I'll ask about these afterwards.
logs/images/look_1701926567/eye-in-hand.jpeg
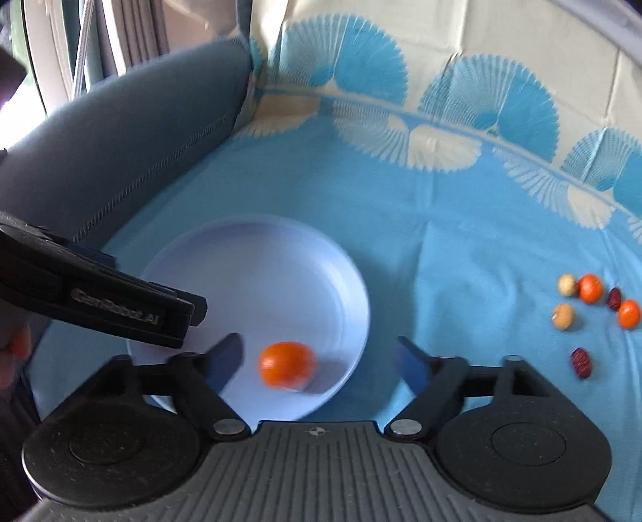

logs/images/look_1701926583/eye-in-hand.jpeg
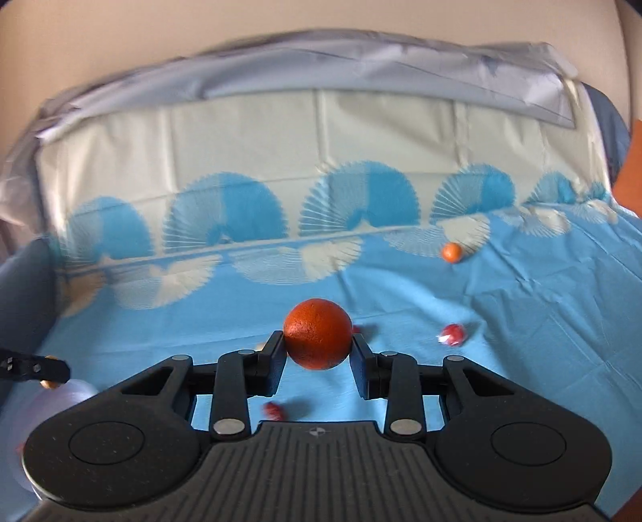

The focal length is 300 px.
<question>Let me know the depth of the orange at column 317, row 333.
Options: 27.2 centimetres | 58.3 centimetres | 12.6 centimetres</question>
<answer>12.6 centimetres</answer>
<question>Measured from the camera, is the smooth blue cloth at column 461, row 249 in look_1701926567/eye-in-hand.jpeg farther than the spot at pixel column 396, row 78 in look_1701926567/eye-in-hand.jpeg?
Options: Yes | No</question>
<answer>No</answer>
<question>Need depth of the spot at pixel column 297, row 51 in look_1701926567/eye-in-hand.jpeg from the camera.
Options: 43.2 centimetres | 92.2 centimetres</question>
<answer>43.2 centimetres</answer>
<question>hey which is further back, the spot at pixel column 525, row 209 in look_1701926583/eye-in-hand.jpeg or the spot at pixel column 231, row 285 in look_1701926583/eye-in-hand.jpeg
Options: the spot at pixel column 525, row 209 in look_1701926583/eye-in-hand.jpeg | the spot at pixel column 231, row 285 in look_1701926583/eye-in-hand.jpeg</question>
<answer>the spot at pixel column 525, row 209 in look_1701926583/eye-in-hand.jpeg</answer>
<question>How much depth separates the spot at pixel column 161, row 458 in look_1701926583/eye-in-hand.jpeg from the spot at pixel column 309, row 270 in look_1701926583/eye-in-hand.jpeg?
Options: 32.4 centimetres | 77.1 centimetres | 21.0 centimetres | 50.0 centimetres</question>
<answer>50.0 centimetres</answer>
